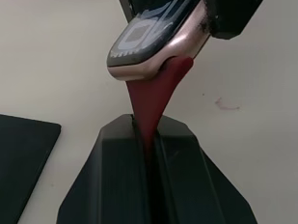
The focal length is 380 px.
How far away does the dark red strap at (151, 94) sit from the point where this was shot, in centimetres? 8.4 centimeters.
Work out how far point (80, 142) is from the camera's viewpoint. I need it in centimetres. 18.9 centimeters.
Distance of point (34, 180) from the lens, in centimetres? 18.5 centimeters.
depth of point (139, 21)
I need it in centimetres. 9.2 centimeters.
Along the viewing direction, how far away is point (246, 217), in centimetres? 6.7 centimeters.
Can you tell how far point (136, 207) is from the camera, in centimetres? 6.3 centimeters.
